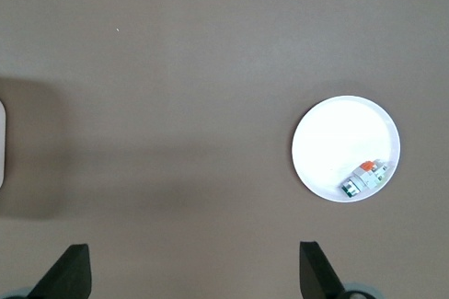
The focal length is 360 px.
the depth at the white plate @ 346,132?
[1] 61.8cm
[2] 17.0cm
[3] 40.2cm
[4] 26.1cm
1
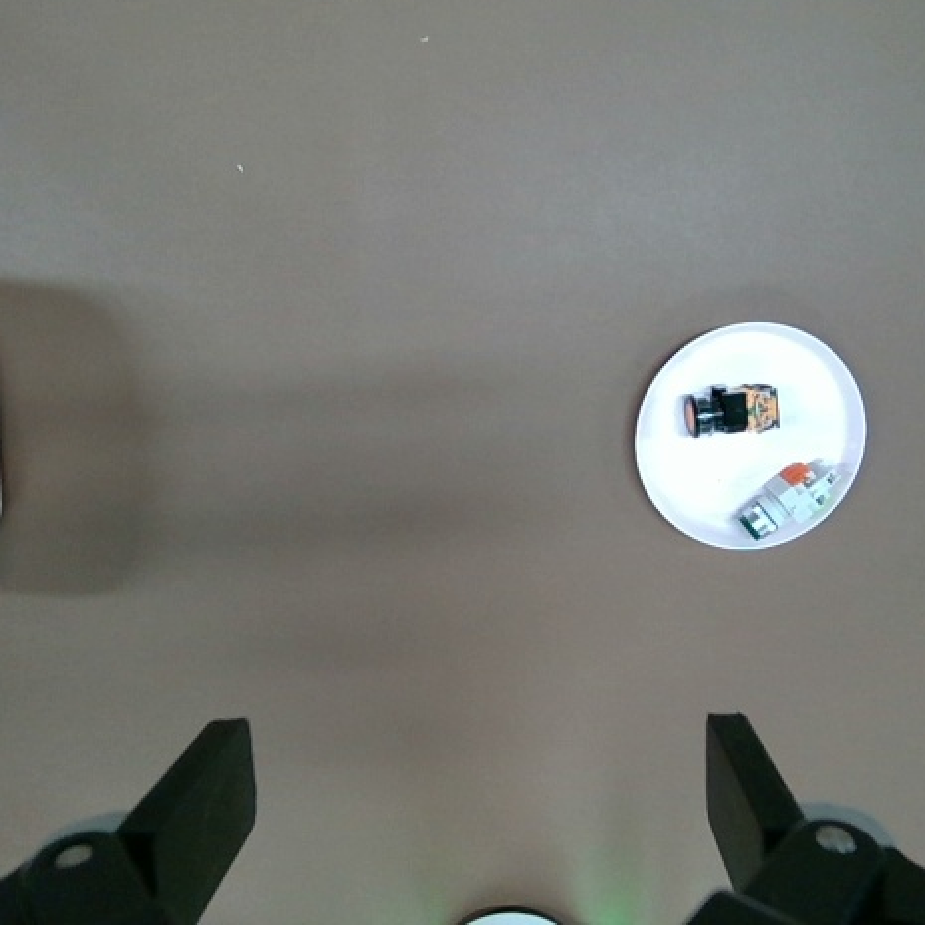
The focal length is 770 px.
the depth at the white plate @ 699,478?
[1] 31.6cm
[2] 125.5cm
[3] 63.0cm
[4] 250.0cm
3
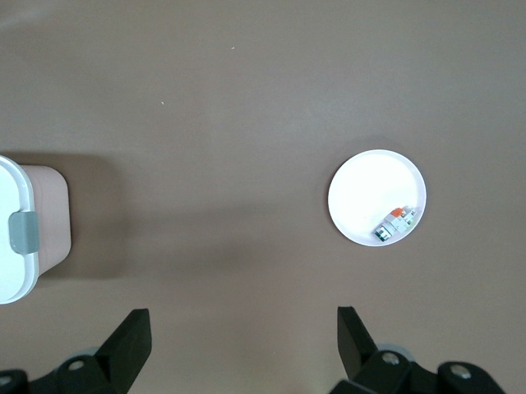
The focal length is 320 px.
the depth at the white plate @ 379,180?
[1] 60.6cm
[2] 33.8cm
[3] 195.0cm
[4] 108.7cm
1
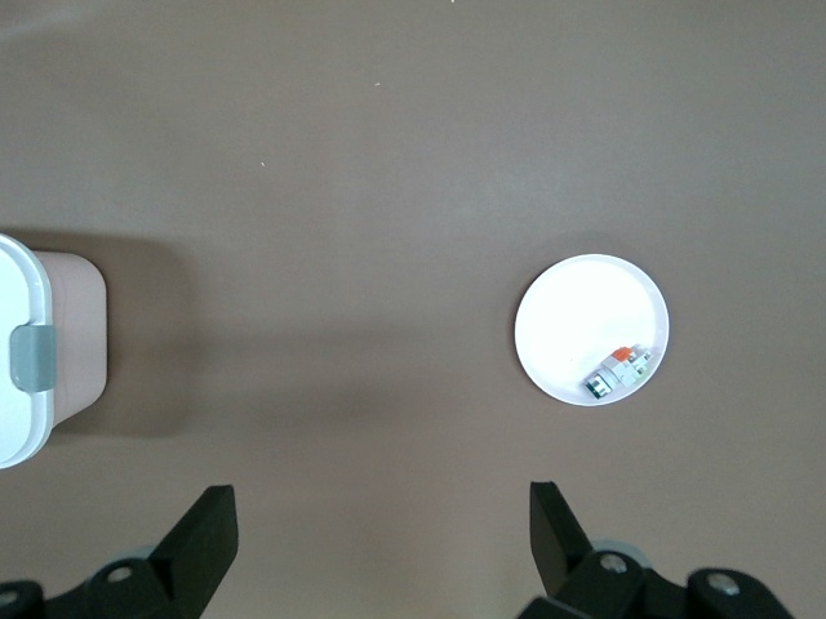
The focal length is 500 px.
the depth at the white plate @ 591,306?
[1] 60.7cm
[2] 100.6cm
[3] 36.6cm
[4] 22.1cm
1
